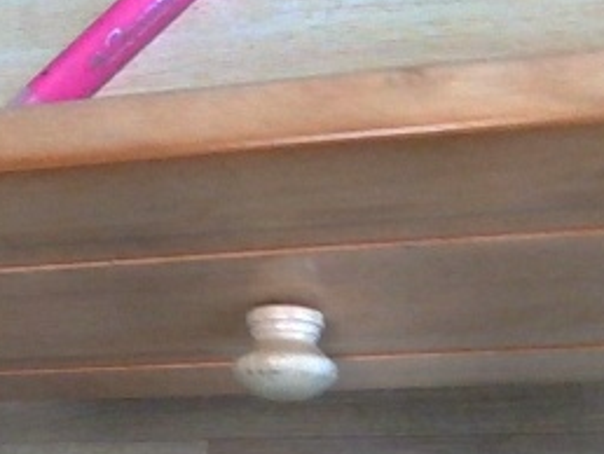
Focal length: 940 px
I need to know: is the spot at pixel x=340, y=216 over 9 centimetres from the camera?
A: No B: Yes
B
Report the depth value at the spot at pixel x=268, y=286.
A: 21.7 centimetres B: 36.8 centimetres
A
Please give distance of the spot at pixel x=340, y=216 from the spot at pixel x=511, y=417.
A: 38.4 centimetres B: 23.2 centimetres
A
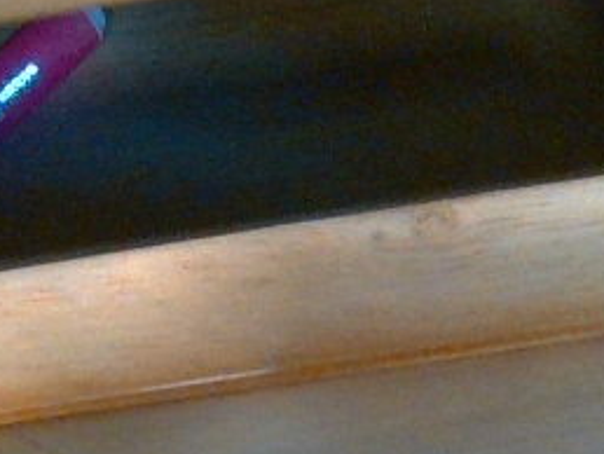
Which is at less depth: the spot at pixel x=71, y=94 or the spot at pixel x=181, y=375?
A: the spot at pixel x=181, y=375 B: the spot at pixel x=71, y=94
A
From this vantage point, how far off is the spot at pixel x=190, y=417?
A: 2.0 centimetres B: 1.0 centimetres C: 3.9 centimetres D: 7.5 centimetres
D
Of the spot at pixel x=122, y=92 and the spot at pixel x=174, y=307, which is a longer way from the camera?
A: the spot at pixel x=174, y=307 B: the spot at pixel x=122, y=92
B
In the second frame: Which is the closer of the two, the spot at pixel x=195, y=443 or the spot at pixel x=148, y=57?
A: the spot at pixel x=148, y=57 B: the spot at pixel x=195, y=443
B
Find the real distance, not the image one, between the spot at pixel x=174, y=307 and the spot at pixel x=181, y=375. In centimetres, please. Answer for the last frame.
0.6 centimetres.
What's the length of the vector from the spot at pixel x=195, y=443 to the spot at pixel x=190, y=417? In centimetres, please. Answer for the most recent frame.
0.4 centimetres.
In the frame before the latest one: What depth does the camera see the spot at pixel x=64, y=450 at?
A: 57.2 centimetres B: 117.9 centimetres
A
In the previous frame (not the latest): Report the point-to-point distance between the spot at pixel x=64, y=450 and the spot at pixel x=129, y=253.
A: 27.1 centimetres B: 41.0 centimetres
B
